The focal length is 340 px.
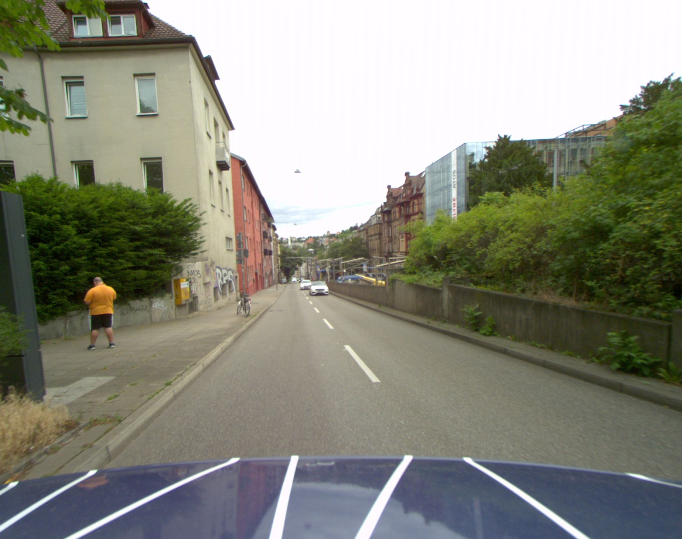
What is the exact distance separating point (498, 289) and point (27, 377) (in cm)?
1039

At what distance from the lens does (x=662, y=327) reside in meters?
4.95

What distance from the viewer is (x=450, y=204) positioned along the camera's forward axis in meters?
55.0

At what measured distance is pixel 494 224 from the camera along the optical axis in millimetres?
9811

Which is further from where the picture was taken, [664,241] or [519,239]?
[519,239]

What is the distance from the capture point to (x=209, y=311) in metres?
15.6

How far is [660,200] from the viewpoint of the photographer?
254 inches

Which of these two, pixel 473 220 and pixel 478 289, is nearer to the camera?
pixel 478 289

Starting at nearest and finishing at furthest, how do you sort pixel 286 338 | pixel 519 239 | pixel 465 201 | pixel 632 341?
pixel 632 341
pixel 519 239
pixel 286 338
pixel 465 201

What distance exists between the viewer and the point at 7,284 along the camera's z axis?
133 inches

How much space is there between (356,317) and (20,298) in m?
12.7

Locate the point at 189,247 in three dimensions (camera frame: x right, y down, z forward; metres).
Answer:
(-5.73, -0.83, 11.90)

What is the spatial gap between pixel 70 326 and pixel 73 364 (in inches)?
111

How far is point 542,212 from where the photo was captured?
8.22 metres

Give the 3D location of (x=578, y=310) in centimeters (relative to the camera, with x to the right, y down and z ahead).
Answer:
(428, 78, 685)

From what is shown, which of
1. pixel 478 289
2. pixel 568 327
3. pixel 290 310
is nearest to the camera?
pixel 568 327

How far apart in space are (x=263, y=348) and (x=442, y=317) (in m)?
5.70

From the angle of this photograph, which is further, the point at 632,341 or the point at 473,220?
the point at 473,220

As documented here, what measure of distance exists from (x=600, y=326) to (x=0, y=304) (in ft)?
26.4

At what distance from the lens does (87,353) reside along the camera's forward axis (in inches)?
264

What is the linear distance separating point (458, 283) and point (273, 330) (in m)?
6.04

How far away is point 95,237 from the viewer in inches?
323

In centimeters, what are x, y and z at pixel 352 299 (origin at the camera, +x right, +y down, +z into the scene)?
(59, 226, 2509)
